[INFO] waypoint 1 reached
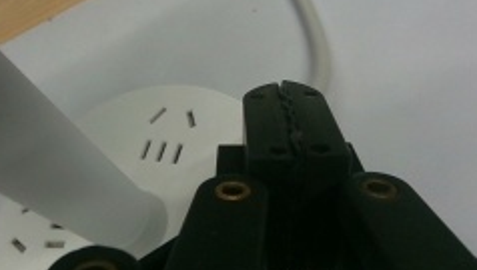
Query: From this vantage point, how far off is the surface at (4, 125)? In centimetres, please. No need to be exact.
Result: 8 cm
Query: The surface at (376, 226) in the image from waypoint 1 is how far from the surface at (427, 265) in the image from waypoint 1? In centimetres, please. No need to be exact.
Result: 1 cm
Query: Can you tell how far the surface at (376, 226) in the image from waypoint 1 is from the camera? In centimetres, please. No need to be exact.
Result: 7 cm
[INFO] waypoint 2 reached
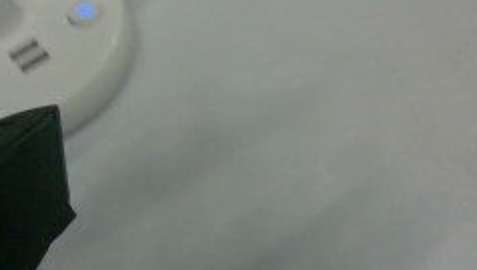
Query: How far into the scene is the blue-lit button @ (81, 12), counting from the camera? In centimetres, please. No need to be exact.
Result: 21 cm
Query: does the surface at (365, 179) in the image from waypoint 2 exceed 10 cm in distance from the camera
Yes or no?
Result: Yes
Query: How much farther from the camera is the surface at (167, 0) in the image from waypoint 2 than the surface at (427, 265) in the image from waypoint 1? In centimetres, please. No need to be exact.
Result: 19 cm
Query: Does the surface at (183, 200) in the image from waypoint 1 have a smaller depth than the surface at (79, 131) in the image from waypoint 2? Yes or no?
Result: Yes
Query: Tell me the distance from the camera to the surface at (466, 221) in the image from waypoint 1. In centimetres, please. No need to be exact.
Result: 15 cm
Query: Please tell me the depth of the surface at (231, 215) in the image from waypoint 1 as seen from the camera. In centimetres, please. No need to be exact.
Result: 7 cm
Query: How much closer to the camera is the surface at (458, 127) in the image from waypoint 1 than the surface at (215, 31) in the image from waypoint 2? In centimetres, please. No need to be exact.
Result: 8 cm
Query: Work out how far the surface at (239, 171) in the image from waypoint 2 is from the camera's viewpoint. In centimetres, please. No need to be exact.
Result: 20 cm
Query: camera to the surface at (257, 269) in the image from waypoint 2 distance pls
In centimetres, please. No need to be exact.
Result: 18 cm
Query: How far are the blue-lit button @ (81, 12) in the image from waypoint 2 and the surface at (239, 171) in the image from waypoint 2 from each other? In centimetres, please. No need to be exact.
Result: 11 cm
